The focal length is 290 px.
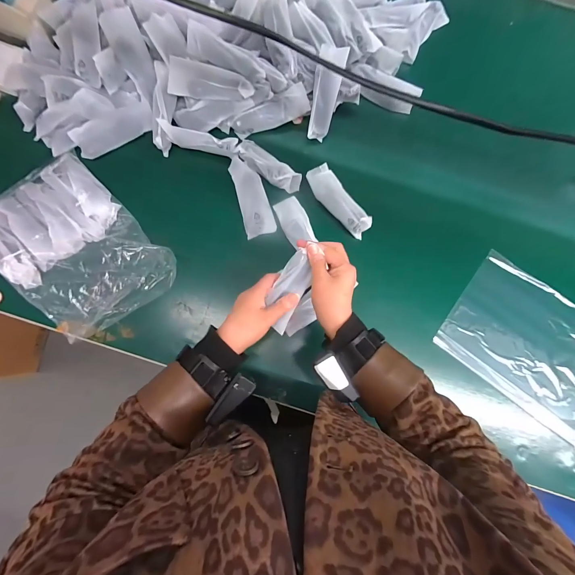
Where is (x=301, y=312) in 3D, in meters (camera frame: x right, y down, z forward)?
(0.024, 0.043, 0.512)

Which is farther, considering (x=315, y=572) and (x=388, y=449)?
(x=388, y=449)

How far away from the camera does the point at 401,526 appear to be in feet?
0.61

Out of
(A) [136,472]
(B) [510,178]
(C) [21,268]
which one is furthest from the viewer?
(B) [510,178]

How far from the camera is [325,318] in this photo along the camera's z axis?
0.38 meters

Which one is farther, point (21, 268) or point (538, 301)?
point (538, 301)

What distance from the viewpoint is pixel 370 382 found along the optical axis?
354 mm

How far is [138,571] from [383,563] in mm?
141

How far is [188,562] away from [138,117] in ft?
2.15

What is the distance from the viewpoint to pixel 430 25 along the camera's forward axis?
608mm

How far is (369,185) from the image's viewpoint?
660 mm

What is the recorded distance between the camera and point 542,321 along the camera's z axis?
54.5 centimetres

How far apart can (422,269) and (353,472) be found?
1.564 feet

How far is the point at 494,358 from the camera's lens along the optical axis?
1.756 ft

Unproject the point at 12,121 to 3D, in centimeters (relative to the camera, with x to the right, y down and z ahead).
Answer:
(-51.5, -30.9, 54.7)

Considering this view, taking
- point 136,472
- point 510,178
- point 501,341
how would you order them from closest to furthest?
1. point 136,472
2. point 501,341
3. point 510,178

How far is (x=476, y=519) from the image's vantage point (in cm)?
20.5

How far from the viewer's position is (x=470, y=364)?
0.53 metres

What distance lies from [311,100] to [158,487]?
626 millimetres

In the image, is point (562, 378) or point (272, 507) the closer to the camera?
point (272, 507)

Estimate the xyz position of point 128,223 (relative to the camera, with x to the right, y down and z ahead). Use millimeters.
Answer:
(-276, -112, 508)

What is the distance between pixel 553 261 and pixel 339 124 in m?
0.52

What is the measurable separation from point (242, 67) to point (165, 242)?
1.137ft
